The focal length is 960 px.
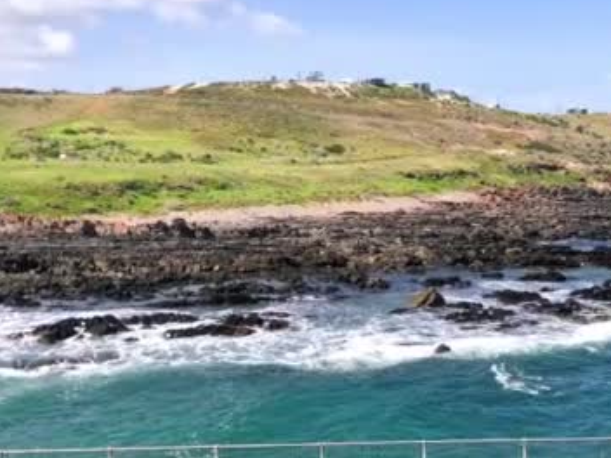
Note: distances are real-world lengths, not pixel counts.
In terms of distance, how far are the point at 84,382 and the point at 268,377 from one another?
7.52 meters

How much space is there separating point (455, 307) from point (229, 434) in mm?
22610

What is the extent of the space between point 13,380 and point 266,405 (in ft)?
37.2

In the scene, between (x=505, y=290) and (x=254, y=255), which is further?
(x=254, y=255)

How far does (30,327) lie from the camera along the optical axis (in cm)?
5026

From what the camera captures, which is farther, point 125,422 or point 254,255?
point 254,255

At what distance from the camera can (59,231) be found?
81.7 meters

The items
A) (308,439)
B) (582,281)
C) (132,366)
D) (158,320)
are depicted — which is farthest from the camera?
(582,281)

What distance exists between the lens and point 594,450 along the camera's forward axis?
3014 cm

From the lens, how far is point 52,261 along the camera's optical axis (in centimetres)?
6764

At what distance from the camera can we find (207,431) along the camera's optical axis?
34430 mm

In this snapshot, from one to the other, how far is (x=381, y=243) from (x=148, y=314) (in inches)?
1147

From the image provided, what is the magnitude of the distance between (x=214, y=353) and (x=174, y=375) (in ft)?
13.1

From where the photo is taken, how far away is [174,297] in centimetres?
5820

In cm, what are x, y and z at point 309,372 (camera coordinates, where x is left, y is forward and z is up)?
(-19, 4126, -613)

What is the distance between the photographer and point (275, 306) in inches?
2195

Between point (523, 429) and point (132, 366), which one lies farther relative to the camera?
point (132, 366)

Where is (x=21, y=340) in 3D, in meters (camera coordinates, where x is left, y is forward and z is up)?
(13.49, 47.18, -5.36)

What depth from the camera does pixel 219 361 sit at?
43.4 meters

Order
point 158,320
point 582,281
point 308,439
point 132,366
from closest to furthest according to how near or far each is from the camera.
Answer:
point 308,439
point 132,366
point 158,320
point 582,281

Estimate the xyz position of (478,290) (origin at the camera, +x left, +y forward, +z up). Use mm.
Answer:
(-10878, 60036, -3888)

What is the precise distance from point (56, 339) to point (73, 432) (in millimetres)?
13091

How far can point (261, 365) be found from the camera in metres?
42.7
